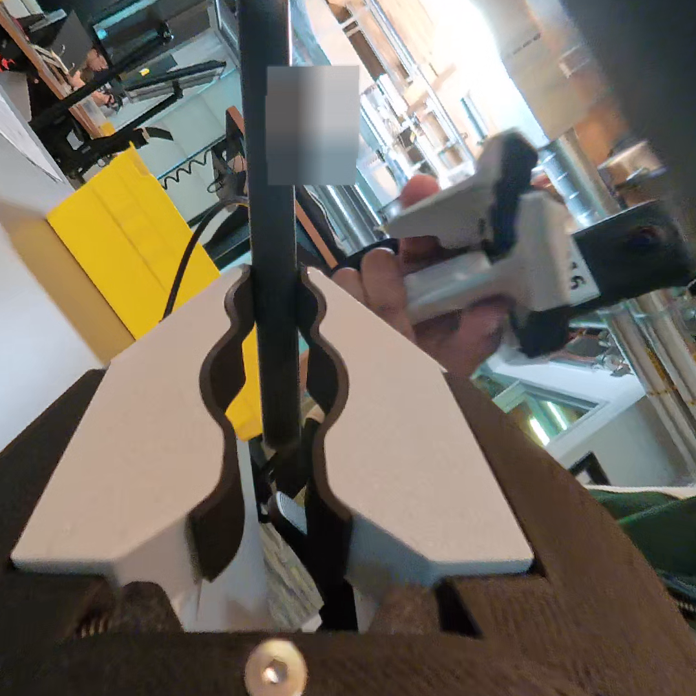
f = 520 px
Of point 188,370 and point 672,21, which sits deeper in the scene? point 188,370
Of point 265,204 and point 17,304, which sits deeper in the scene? point 17,304
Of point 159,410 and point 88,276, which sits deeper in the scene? point 88,276
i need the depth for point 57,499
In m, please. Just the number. 0.068
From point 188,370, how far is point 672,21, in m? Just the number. 0.082
